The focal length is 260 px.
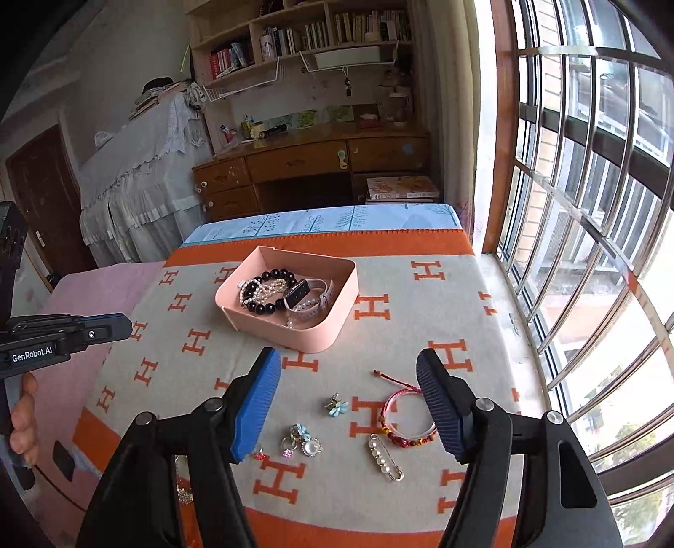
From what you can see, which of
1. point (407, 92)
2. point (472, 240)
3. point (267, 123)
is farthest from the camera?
point (267, 123)

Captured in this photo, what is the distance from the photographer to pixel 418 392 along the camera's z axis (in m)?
0.248

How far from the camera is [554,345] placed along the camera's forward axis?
1.868 feet

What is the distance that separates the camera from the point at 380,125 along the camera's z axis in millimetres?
1055

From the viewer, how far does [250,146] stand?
113.5 centimetres

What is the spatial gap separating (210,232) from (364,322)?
49.7cm

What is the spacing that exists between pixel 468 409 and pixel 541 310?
0.822 m

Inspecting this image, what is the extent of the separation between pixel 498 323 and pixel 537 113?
2.093ft

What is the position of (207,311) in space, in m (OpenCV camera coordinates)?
(-0.230, 0.034, 0.377)

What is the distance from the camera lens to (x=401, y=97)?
0.955 meters

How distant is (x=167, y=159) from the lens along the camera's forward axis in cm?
103.1

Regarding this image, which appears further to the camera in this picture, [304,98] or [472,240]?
[304,98]

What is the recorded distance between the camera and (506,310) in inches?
28.87

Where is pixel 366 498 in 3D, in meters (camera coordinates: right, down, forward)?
(0.016, 0.185, 0.177)

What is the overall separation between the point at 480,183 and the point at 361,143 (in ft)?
1.926

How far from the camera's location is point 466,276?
0.360 m

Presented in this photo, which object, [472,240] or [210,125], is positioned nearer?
[472,240]
